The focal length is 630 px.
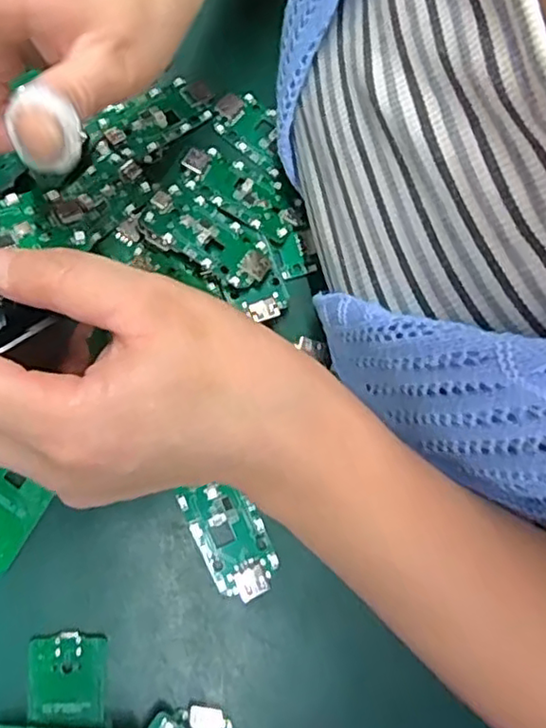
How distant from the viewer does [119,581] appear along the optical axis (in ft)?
0.897

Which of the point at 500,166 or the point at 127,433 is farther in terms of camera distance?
the point at 500,166

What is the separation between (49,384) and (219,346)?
46 millimetres

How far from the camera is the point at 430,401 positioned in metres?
0.233

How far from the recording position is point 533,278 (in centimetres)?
19.4

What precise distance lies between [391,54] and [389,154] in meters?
0.034

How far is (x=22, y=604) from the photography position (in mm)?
263

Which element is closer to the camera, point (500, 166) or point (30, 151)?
point (30, 151)

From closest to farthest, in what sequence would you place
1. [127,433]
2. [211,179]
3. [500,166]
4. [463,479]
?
[127,433], [500,166], [463,479], [211,179]

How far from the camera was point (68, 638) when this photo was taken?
0.264 metres

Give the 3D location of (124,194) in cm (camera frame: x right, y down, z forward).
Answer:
(-7.3, -8.3, 29.4)

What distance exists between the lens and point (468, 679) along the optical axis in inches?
9.02

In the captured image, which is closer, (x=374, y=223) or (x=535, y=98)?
(x=535, y=98)

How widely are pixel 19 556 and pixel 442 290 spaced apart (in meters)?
0.202

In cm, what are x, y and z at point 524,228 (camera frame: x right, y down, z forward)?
(7.1, -4.0, 19.3)

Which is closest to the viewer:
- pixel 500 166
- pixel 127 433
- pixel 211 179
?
pixel 127 433

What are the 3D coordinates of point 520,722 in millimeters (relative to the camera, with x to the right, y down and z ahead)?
(78, 115, 234)

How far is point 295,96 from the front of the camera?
264mm

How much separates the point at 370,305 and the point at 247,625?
14.4 centimetres

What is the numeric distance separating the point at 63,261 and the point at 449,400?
0.136m

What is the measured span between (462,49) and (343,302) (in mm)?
99

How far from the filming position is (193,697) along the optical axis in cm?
26.9

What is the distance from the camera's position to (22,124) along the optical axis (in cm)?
16.0
